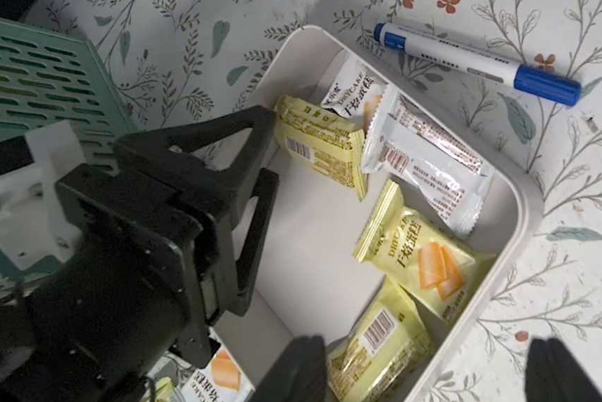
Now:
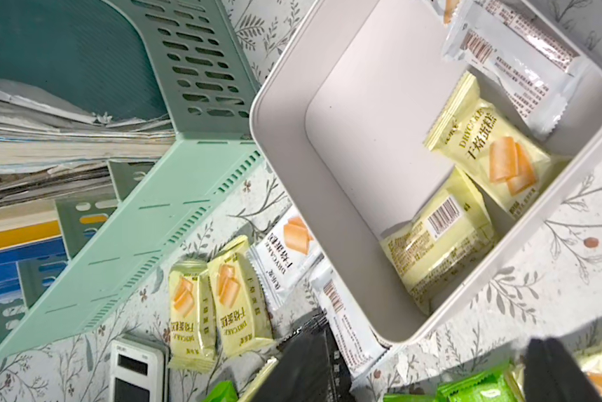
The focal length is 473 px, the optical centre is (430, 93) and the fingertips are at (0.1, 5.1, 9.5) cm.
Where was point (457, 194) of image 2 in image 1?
[390, 305]
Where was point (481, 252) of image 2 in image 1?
[420, 362]
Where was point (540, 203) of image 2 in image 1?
[473, 302]
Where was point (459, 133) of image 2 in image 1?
[387, 242]
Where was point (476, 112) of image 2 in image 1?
[402, 220]
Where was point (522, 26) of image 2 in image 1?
[434, 135]
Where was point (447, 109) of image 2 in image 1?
[374, 218]
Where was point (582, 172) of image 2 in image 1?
[507, 267]
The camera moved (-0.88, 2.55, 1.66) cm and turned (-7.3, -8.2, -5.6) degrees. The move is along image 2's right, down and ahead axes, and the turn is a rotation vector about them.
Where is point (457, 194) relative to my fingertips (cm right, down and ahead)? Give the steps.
In image 1: (390, 305)
Lens distortion: small, but non-square pixels can throw off triangulation
Depth: about 29.2 cm
Right of the camera: about 1.7 cm
Down from the camera: about 5.9 cm
From the fingertips = (right, down, depth) - fingertips = (1.7, 5.9, 29.2) - (0.1, 5.1, 9.5) = (1.6, 0.8, 19.7) cm
Is that point where the fingertips would close? no
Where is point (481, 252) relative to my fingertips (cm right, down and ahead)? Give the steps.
In image 1: (420, 362)
Lens distortion: small, but non-square pixels can throw off triangulation
Depth: about 28.5 cm
Right of the camera: about 3.1 cm
Down from the camera: about 9.0 cm
From the fingertips = (right, down, depth) - fingertips = (3.1, 9.0, 28.5) - (0.1, 5.1, 9.5) = (3.0, 3.9, 19.0) cm
Is that point where the fingertips would close? no
